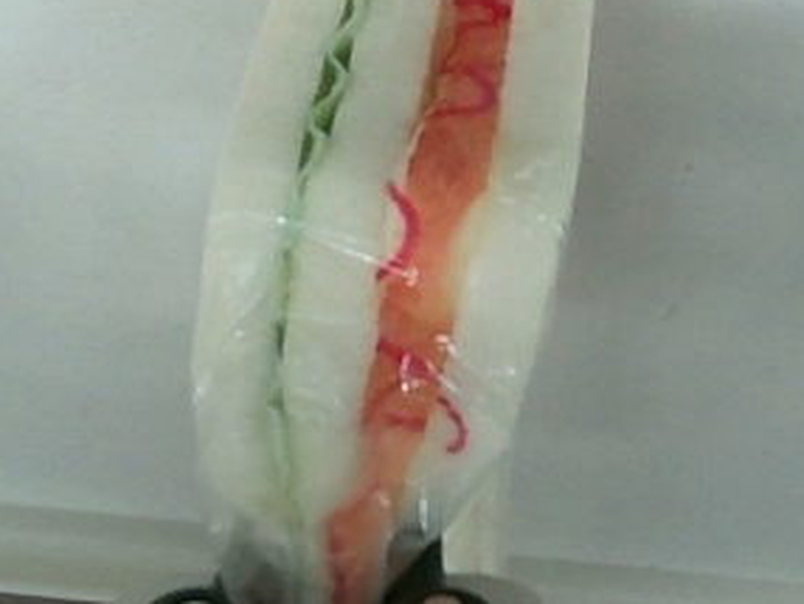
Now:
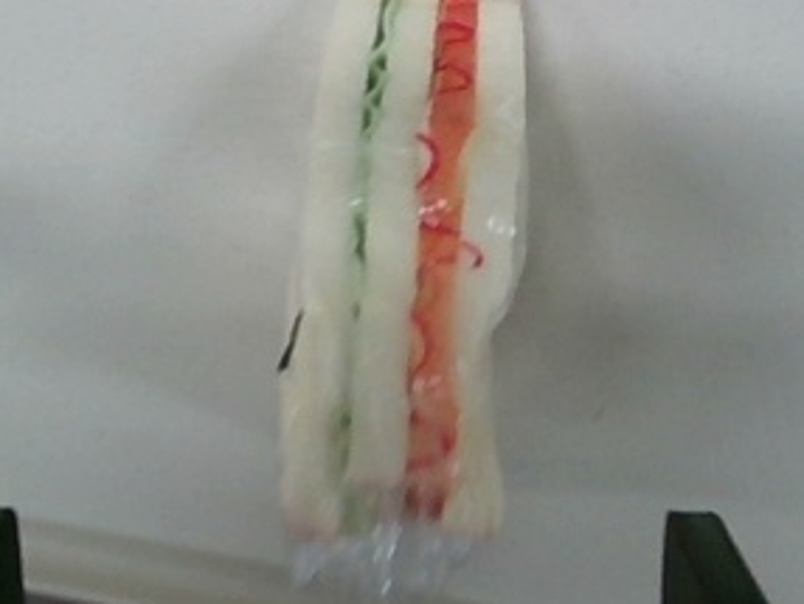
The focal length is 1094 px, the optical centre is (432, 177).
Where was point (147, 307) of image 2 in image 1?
[79, 226]
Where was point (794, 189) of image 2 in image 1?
out of view
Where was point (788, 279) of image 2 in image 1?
out of view
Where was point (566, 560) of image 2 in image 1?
[642, 496]
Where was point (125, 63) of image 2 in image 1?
out of view
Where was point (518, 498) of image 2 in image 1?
[577, 426]
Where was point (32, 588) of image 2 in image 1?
out of view
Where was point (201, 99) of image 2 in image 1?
out of view
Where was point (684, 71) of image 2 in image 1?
out of view
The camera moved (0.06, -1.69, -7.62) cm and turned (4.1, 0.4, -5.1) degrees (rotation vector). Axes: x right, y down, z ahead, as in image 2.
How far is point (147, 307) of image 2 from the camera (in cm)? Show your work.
Same point in image 1: (79, 226)
Lens distortion: small
With the camera's turn undone = (79, 226) rotated by (-4.1, -0.4, 5.1) degrees = (62, 273)
Disparity in x = 62 - 147 = -85 px
Pixels from centre = 62 - 432 = -370 px
Depth = (focal length × move right - pixels from centre × move ahead) / disparity = (1094 × 0.06 - (-370) × (-7.62)) / (-85) = (65.64 - 2819.4) / (-85) = -2753.76 / (-85) = 32.4 cm
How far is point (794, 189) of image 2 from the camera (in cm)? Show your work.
Same point in image 1: out of view, so can't triangulate
Estimated depth ≈ 30.8 cm
